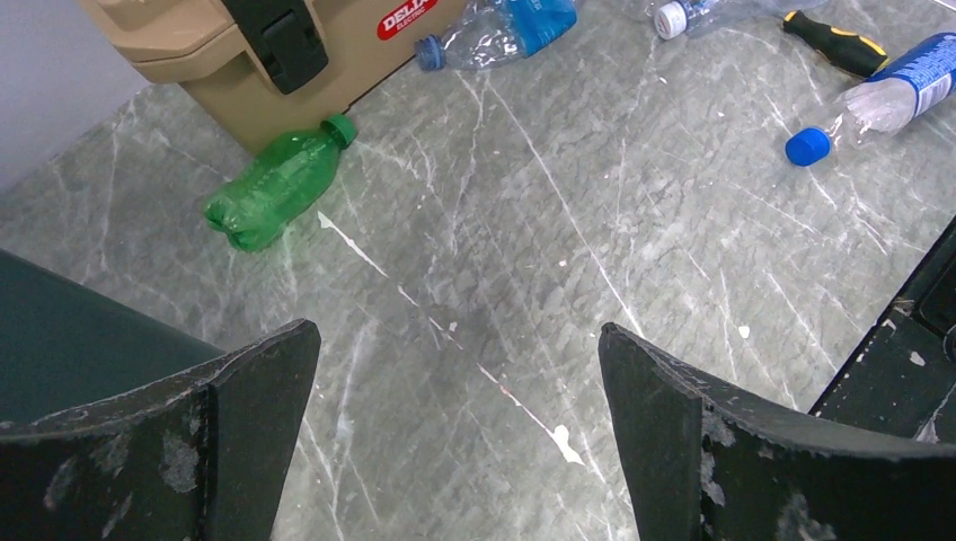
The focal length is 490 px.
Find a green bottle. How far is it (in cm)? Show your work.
Pixel: (276, 184)
Edges: (224, 233), (352, 124)
Span in the image = sqrt((352 - 224)**2 + (233 - 124)**2) = 168 px
Actual span ~ 15.9 cm
Depth = focal length * actual span / span in the image = 490 * 15.9 / 168 = 46.4 cm
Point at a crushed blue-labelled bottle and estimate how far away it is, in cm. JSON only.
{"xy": [496, 32], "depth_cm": 50.3}
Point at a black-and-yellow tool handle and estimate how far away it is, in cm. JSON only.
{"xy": [834, 40], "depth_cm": 46.8}
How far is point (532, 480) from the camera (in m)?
0.376
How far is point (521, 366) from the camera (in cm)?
40.7
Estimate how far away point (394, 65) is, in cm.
50.3
